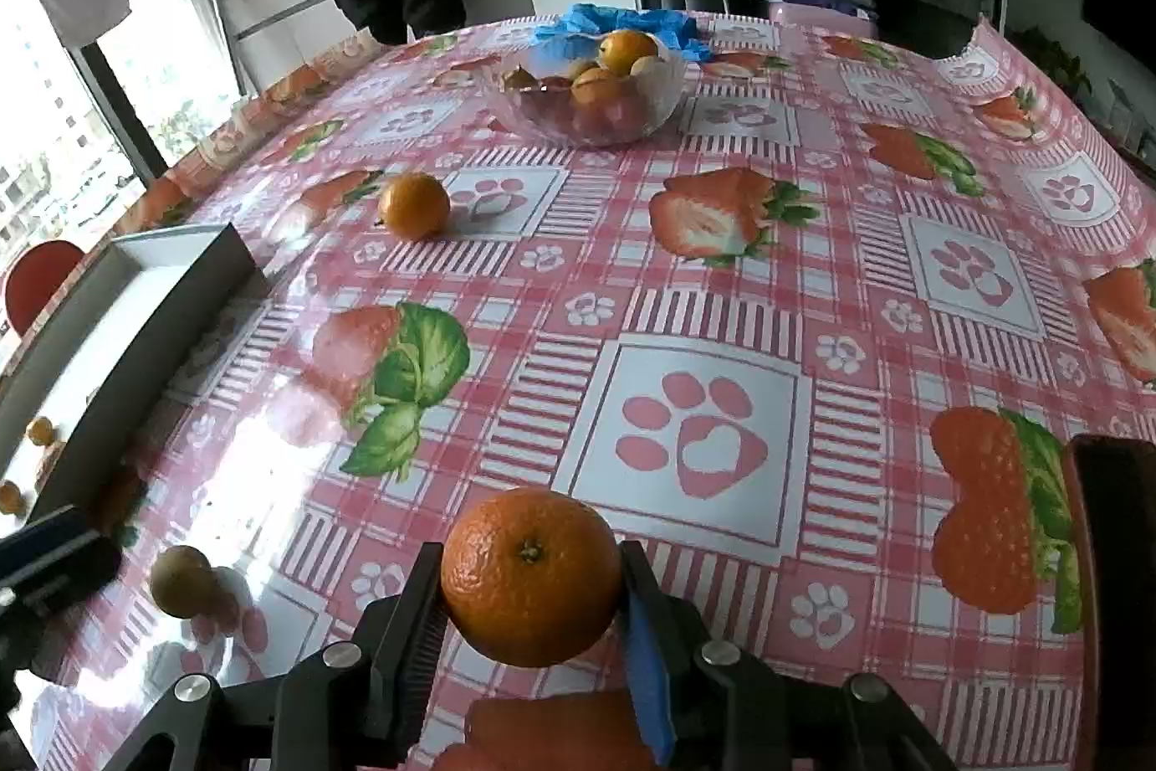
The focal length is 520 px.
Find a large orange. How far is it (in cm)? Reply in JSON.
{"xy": [529, 575], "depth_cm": 9.6}
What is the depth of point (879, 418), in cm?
14.1
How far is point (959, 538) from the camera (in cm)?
11.3
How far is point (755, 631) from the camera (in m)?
0.12
